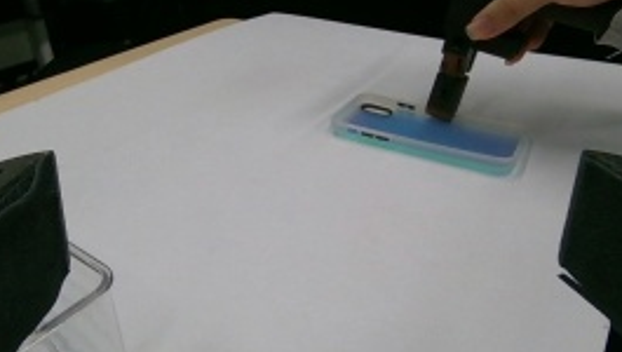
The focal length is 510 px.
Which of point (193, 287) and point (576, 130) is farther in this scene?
point (576, 130)

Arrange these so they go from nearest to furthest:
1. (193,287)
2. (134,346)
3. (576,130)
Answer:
(134,346) → (193,287) → (576,130)

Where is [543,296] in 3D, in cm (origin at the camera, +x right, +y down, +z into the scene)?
(12.1, 6.3, 27.4)

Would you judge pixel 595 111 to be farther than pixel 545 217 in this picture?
Yes

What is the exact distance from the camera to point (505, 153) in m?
0.40

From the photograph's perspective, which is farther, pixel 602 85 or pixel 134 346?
pixel 602 85

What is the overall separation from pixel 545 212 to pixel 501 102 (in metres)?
0.18

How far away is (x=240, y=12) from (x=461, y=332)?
1.12 metres

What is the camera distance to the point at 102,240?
1.000ft

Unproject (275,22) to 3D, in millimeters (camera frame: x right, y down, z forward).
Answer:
(-52, -222, 727)

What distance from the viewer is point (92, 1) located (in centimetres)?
189.5

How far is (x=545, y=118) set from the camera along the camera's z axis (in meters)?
0.46

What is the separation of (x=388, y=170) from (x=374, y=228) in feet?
0.24

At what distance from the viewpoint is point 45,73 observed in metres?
1.12

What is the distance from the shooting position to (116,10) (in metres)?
1.91

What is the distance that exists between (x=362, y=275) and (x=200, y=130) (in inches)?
8.51

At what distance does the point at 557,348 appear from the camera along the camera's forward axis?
0.25 m

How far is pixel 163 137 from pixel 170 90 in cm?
10.3

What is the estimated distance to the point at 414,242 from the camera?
0.31m

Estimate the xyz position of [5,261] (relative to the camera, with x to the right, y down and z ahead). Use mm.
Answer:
(-45, 13, 71)

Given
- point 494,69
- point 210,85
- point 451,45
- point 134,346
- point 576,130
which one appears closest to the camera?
point 134,346

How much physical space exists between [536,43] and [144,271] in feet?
1.10

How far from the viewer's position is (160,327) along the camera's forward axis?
0.25 m
